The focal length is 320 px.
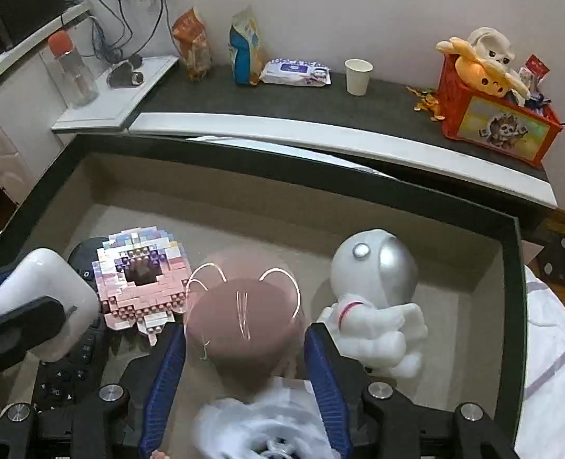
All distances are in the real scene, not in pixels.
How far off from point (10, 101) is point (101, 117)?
0.293 metres

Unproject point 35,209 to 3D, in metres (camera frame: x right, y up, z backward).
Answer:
(-0.157, 0.016, -0.164)

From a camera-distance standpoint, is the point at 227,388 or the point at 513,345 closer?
the point at 513,345

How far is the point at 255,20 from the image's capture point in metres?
0.817

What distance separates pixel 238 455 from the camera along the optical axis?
0.091m

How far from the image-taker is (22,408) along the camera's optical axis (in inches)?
2.11

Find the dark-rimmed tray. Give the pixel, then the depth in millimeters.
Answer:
(510, 289), 129 millimeters

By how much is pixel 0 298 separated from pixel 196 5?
1015 mm

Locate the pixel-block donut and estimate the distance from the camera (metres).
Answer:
(139,284), 0.149 metres

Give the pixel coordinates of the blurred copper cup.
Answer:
(246, 326)

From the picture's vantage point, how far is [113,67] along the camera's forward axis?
0.930 m

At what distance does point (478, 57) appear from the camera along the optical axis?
544 millimetres

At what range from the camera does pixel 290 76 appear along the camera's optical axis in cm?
83.8

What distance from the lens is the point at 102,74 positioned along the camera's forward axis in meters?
0.926

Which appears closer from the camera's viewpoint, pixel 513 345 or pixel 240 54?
pixel 513 345

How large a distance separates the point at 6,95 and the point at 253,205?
0.906 meters

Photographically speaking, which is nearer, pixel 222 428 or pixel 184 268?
pixel 222 428

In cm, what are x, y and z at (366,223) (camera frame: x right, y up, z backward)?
(4.7, 0.4, -17.6)

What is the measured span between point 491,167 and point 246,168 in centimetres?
76.1

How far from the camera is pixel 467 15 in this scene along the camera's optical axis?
25.18 inches
